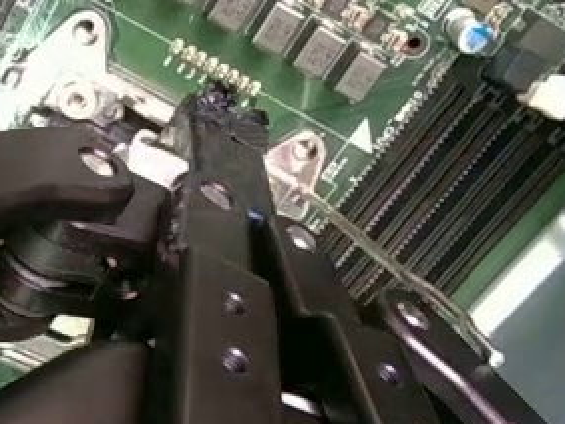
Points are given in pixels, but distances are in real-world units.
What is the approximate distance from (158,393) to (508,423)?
0.181ft

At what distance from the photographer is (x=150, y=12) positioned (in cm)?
16.1

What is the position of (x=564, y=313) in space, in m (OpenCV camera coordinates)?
(0.064, 0.023, 0.196)

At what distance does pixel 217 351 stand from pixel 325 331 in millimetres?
22

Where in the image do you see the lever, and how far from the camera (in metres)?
(396, 261), 0.201 metres

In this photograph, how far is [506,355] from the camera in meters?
0.204

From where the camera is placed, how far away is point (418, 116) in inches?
7.13

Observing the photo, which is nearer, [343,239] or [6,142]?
[6,142]

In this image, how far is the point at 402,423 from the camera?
0.091 m

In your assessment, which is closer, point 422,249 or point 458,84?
point 458,84

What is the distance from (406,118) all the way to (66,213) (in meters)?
0.101

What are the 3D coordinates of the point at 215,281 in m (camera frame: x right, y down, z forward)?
(-0.008, 0.008, 0.096)

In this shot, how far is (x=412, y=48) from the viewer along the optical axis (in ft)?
0.569

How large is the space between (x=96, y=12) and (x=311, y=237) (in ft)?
0.223

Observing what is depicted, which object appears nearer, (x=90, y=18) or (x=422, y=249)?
(x=90, y=18)

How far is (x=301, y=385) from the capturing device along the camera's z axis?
0.104 m

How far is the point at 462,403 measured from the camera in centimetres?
11.4

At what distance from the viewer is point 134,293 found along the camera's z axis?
0.363ft
